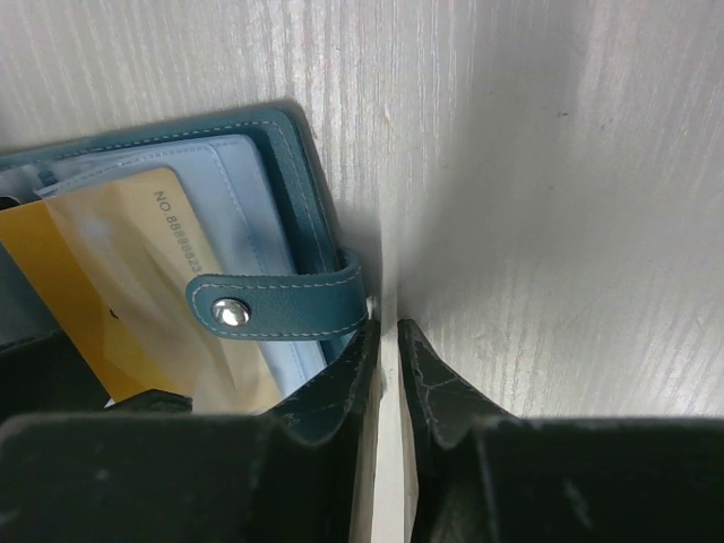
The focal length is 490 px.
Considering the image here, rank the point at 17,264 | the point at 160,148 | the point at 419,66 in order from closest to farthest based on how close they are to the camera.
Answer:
the point at 419,66
the point at 160,148
the point at 17,264

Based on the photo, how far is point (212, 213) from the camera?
135 mm

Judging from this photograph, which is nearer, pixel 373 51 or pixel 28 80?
pixel 373 51

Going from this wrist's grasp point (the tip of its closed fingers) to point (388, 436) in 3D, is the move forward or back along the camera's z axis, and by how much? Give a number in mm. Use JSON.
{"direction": "forward", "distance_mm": 36}

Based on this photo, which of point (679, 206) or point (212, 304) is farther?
point (212, 304)

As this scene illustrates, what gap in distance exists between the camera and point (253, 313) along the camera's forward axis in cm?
13.3

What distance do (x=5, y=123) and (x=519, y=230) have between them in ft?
0.467

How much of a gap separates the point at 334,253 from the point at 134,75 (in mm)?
66

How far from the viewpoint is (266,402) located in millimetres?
172

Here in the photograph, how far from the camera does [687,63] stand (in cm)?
9.3

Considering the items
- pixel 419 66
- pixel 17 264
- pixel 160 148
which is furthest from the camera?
pixel 17 264

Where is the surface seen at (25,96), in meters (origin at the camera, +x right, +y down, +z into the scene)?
(-0.088, -0.046, 0.133)

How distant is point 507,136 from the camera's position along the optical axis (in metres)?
0.110

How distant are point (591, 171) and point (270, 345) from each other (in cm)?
10.4

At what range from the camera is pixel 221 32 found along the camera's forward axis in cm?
11.2

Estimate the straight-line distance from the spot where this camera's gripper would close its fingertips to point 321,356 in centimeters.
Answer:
2.3

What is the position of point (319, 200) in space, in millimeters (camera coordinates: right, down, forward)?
(-11, -19, 130)

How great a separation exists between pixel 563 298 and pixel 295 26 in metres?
0.096

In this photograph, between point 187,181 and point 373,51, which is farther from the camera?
point 187,181

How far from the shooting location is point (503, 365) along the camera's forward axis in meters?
0.151

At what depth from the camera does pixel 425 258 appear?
0.440 ft

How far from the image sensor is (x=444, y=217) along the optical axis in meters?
0.126

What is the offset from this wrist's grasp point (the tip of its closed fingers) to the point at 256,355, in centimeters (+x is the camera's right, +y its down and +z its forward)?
(-4.1, 1.0, 0.9)

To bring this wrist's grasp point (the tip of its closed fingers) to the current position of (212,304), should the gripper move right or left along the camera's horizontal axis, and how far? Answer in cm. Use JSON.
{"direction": "left", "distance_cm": 4.8}

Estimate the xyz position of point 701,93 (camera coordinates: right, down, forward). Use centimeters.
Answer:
(7.0, -3.7, 9.6)

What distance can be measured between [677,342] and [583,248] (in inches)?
1.67

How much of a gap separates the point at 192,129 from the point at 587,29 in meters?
0.094
